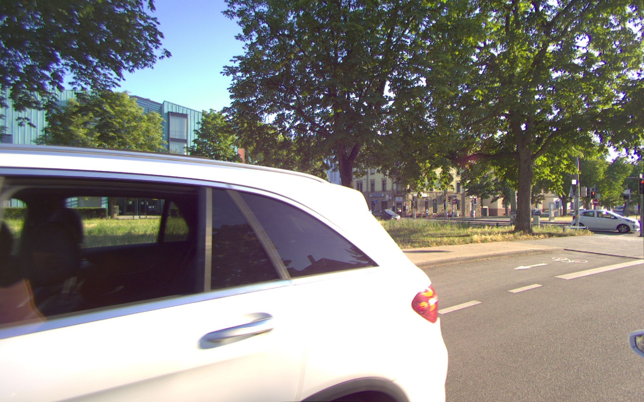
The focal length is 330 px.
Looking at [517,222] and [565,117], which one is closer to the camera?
[565,117]

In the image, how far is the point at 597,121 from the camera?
13616 millimetres

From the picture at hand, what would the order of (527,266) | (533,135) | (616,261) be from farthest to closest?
(533,135) → (616,261) → (527,266)

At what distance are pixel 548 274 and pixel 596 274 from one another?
1.14 meters

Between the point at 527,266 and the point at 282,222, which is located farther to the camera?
the point at 527,266

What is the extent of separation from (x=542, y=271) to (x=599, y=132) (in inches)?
441

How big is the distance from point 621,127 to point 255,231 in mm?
17907

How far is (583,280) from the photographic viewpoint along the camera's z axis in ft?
20.6

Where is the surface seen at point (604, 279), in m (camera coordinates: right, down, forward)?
(5.39, 1.41, 6.36)

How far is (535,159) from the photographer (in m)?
15.7

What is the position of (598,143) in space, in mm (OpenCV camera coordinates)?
(14131, -2964, 17030)

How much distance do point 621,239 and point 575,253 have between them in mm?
6320

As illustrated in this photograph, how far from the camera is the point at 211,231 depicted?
98.7 inches

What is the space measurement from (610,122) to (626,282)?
10.4 m

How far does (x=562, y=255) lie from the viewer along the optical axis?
9034mm

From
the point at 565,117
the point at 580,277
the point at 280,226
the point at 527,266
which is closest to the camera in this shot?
the point at 280,226

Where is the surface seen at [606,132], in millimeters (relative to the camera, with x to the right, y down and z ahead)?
(12001, -2909, 14039)

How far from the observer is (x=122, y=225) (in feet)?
7.18

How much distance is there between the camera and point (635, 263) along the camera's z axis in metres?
8.15

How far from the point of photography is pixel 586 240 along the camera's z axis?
12.7m

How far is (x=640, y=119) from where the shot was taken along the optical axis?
42.7 ft

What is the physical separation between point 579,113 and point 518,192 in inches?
151

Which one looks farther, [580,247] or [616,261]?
[580,247]
